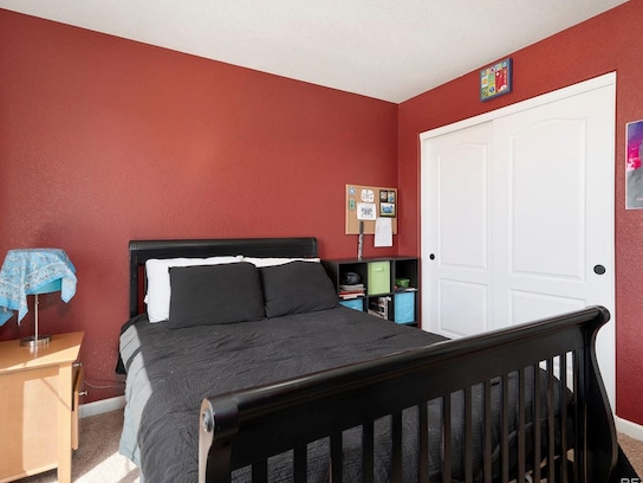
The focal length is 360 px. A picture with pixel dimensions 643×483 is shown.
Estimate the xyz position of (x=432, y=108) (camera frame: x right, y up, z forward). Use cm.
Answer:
(102, 123, 336)

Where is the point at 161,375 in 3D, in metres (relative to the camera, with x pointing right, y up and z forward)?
(-0.62, -0.52, 1.40)

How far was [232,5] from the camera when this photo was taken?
2.09 meters

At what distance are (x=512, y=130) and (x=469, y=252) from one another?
101cm

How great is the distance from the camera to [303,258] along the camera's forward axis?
3.02 meters

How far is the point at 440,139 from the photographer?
333 centimetres

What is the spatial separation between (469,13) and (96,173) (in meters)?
2.53

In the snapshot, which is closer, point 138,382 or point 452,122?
point 138,382

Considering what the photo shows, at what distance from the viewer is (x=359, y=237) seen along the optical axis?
3448mm

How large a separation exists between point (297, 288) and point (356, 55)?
69.2 inches

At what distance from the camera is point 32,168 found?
2.17m

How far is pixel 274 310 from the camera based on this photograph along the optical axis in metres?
2.35

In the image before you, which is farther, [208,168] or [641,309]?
[208,168]

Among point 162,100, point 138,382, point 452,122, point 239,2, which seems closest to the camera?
point 138,382

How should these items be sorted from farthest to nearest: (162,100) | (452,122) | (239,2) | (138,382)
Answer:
(452,122), (162,100), (239,2), (138,382)

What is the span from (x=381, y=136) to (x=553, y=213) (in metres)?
1.73

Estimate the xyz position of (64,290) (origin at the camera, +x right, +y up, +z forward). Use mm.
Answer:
(-1358, -259, 1911)

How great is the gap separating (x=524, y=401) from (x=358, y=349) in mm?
739

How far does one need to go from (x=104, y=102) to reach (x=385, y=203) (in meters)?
2.48

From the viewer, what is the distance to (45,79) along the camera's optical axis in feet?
7.24

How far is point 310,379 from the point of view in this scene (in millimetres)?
675

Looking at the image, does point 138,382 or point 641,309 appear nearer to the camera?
point 138,382

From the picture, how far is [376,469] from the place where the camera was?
90 centimetres
